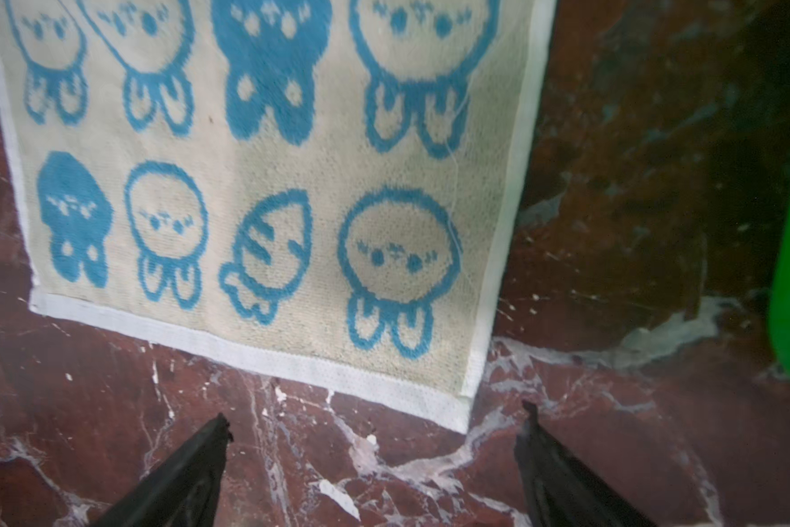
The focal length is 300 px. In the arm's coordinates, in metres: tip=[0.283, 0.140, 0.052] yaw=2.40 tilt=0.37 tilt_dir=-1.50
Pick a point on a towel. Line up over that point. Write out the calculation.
Towel: at (268, 152)
Where the gripper would land: (390, 358)
Gap right in the picture ≈ -0.053 m
Gap up in the picture ≈ 0.083 m
Picture right, in the arm's axes = (cos(yaw), sin(yaw)) = (cos(2.40), sin(2.40)) = (-0.737, 0.675)
Picture up, in the arm's axes = (-sin(yaw), cos(yaw)) = (-0.675, -0.737)
Move = gap right · picture right + gap up · picture up = -0.053 · (-0.737, 0.675) + 0.083 · (-0.675, -0.737) = (-0.017, -0.097) m
Target = tip + move = (0.283, 0.140) + (-0.017, -0.097) = (0.266, 0.043) m
Length of the move = √((-0.017)² + (-0.097)²) = 0.098 m
Lined up before moving (within 0.02 m)? 0.098 ≥ 0.02, so no
